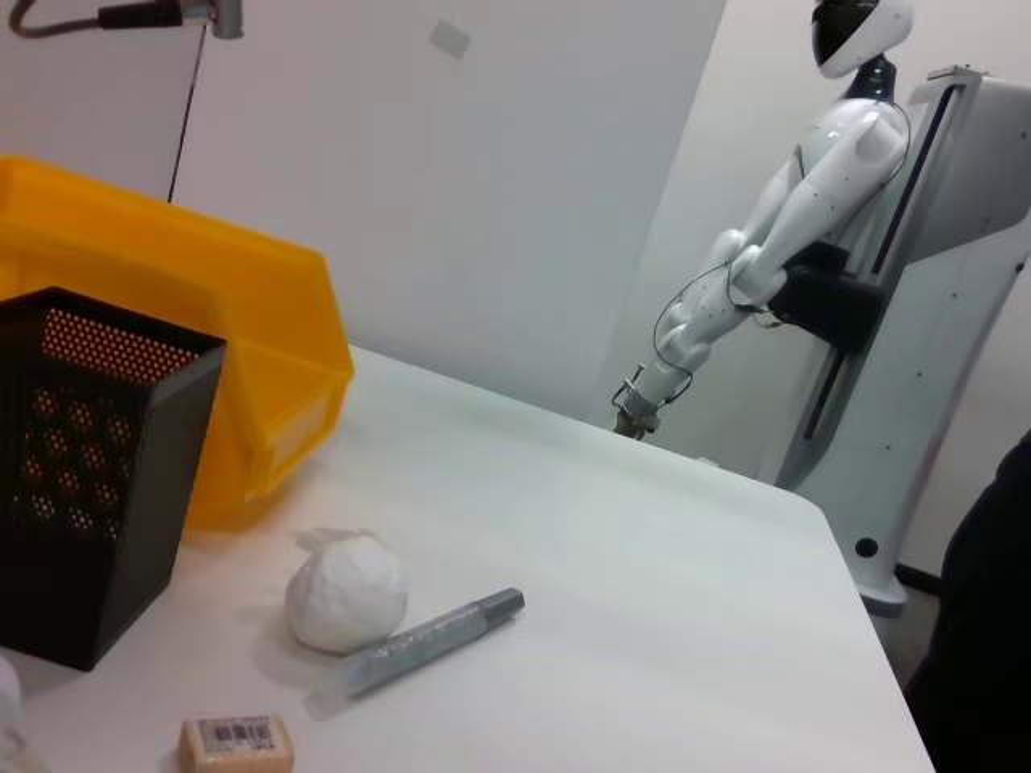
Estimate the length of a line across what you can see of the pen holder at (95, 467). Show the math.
Real size ≈ 13.1 cm
Edge pixels: (35, 656), (118, 309)
Apparent size = sqrt((118 - 35)^2 + (656 - 309)^2) = 357 px
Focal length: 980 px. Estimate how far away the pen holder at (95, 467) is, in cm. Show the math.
Depth = focal length * real size / apparent size = 980 * 13.1 / 357 = 36.0 cm
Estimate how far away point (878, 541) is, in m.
2.05
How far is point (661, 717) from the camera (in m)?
0.43
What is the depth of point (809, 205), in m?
1.86
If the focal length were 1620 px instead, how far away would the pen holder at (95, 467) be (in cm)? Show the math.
Depth = focal length * real size / apparent size = 1620 * 13.1 / 357 = 59.4 cm
